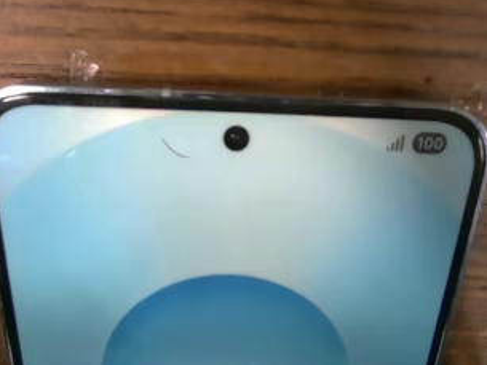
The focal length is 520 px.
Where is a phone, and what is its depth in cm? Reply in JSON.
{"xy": [232, 231], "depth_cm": 7.7}
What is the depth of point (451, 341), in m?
0.095
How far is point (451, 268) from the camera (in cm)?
8.5
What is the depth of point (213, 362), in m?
0.087
